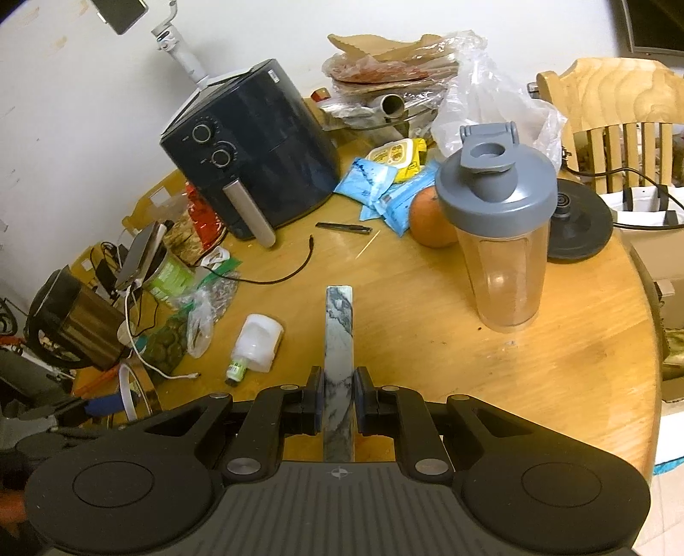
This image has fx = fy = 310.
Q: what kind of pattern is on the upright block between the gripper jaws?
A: grey and white marbling
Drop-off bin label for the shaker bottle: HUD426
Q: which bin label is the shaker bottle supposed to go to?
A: The shaker bottle goes to the bin labeled HUD426.
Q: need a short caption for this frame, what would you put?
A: A gripper reaches over a cluttered table with an air fryer, a shaker bottle and snack packets.
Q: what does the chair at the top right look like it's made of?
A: It looks like it's made of light-colored wood.
Q: What distance separates the round wooden table at (x=428, y=308) from the spot at pixel (x=204, y=229), in inches? Tell me briefly.
A: About 22.0 inches.
